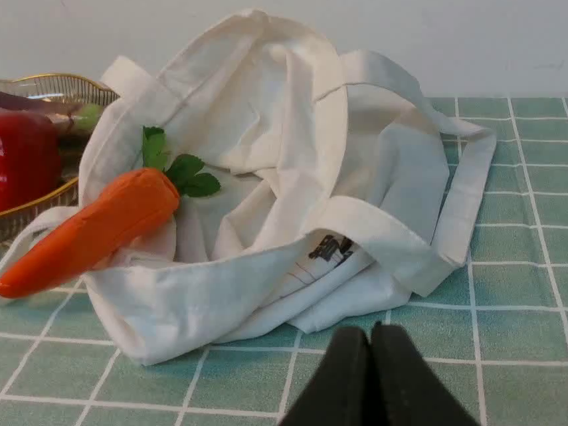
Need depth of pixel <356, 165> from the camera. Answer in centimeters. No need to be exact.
About 42 cm.
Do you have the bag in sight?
yes
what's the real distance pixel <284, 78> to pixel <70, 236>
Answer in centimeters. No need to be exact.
Roughly 20 cm.
